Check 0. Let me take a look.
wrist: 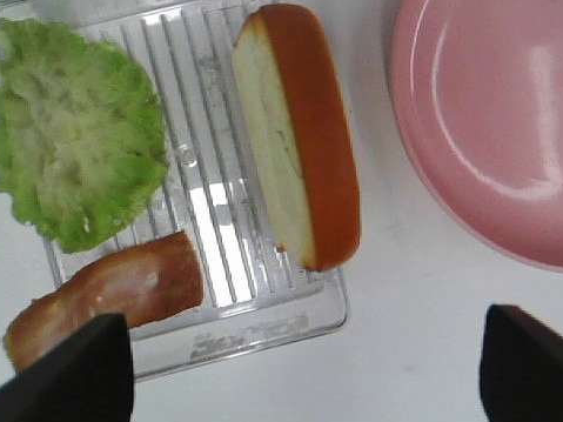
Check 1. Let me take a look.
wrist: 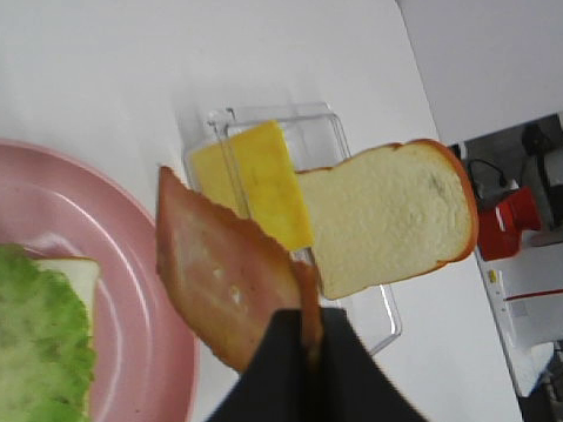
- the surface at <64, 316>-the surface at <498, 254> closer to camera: the surface at <64, 316>
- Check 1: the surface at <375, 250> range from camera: 17.1 inches
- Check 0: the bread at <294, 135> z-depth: 7.3 inches
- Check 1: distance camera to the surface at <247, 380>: 3.5 inches
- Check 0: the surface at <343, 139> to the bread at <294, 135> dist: 0.6 inches
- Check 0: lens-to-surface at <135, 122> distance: 12.3 inches
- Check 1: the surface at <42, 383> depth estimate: 10.7 inches
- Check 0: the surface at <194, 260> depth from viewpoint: 12.7 inches
